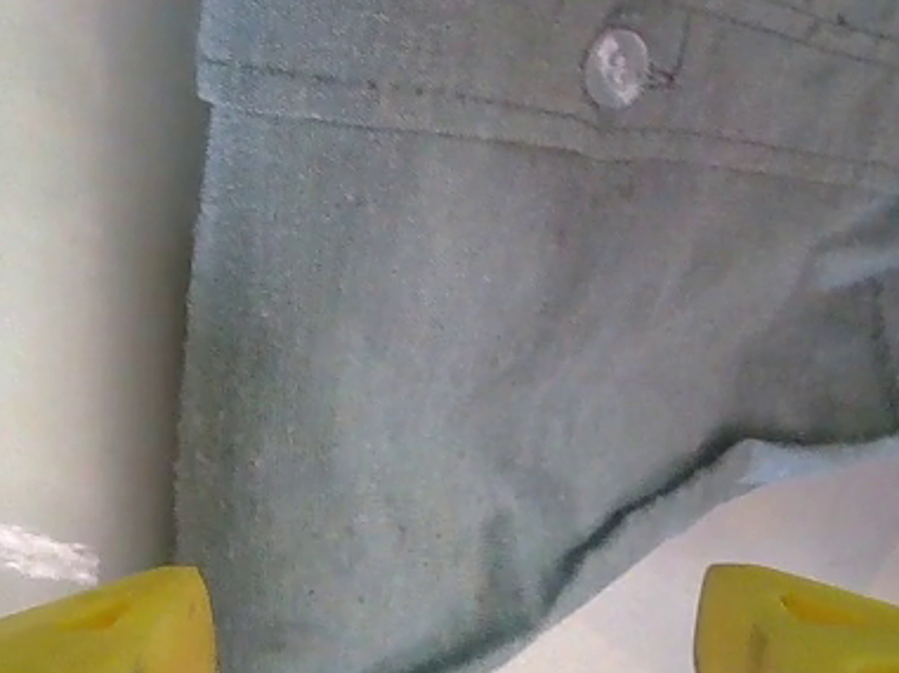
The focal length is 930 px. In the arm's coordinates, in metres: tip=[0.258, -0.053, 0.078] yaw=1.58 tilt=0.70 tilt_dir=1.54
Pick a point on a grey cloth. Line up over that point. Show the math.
Grey cloth: pixel (513, 322)
Spot straight below the gripper: (241, 421)
Offset right in the image: about 0.050 m
Offset up in the image: about -0.004 m
Image right, in the arm's axes = (cos(yaw), sin(yaw)) = (cos(1.58), sin(1.58)) = (-0.009, 1.000)
Image up, in the arm's axes = (-sin(yaw), cos(yaw)) = (-1.000, -0.009)
Move = offset right * image right + offset up * image up = 0.050 * (-0.009, 1.000) + (-0.004) * (-1.000, -0.009) = (0.004, 0.050) m
New position = tip + move = (0.258, -0.053) + (0.004, 0.050) = (0.262, -0.003) m
Distance to move = sqrt(0.004^2 + 0.050^2) = 0.050 m
Lined up before moving (within 0.02 m)? 0.050 >= 0.02, so no
